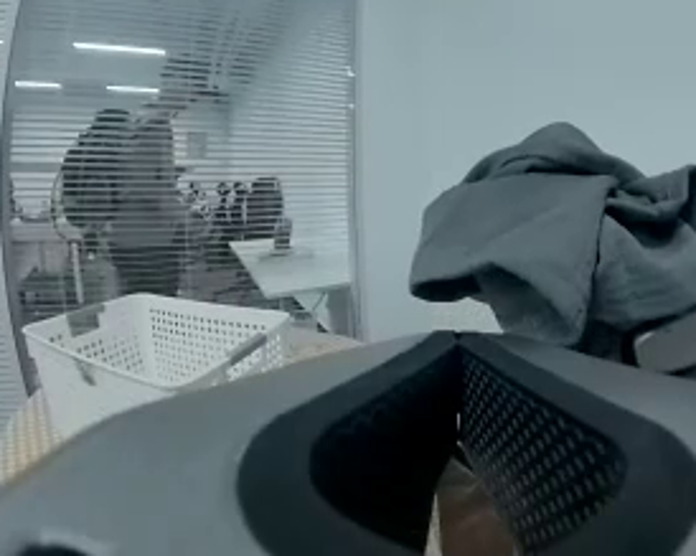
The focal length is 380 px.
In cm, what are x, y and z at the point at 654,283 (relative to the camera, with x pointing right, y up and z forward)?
(11.5, -1.0, 12.1)

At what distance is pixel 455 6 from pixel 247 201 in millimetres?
972

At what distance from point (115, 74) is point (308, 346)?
3.074 feet

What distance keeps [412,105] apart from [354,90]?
239mm

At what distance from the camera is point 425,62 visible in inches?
49.09

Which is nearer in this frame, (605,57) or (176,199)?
(605,57)

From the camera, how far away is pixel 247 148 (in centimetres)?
116.5

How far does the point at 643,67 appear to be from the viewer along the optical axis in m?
0.594

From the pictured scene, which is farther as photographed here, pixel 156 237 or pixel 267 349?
pixel 156 237

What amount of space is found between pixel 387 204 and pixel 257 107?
1.796 feet

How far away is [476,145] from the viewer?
1.120m

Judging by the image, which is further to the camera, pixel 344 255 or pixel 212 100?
pixel 344 255

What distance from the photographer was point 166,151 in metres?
1.089

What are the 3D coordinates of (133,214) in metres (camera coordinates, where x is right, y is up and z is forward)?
(-0.628, 0.150, 1.108)

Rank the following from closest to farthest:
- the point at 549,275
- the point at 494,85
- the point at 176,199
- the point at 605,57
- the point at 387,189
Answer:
the point at 549,275 → the point at 605,57 → the point at 494,85 → the point at 176,199 → the point at 387,189

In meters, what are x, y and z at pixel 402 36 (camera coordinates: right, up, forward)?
(0.167, 0.878, 1.215)

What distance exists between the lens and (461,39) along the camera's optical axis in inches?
42.16

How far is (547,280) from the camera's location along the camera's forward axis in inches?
4.77

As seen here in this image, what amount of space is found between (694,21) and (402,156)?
3.358ft

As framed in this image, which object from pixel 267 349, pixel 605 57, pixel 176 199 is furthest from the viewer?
pixel 176 199

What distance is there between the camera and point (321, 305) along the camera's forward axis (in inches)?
55.09

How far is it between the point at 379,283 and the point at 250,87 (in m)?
0.790

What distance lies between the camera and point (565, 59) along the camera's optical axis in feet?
2.522
